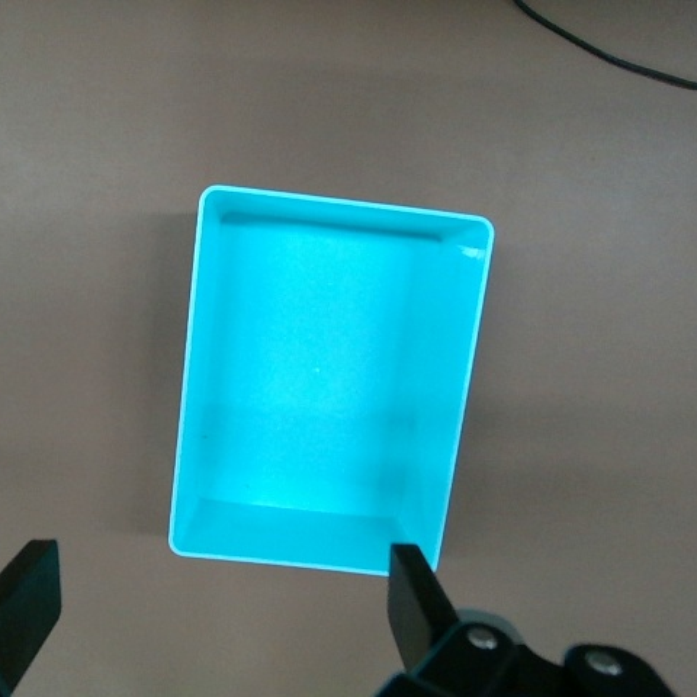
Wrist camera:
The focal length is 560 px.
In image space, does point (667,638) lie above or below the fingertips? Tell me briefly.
In the picture, point (667,638) is below the fingertips.

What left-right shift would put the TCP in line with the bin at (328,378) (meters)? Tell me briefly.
0.078 m right, approximately.

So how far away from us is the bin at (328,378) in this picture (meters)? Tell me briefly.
About 0.568 m.

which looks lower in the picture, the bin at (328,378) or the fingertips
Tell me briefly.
In the picture, the fingertips appear lower than the bin at (328,378).

